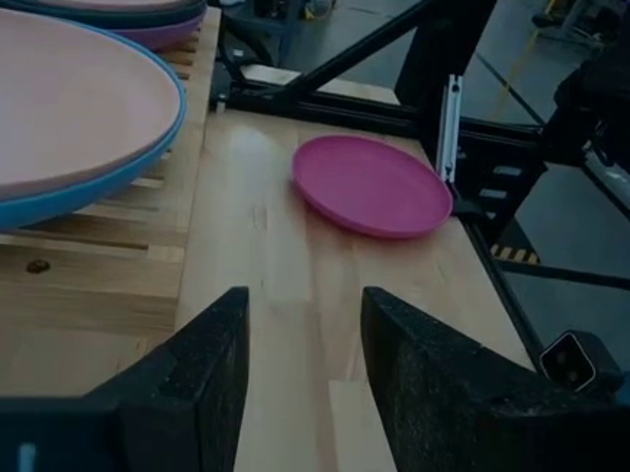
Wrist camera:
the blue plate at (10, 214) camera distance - 15.5 centimetres
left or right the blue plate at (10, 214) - Left
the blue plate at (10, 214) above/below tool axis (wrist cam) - Up 0.8 centimetres
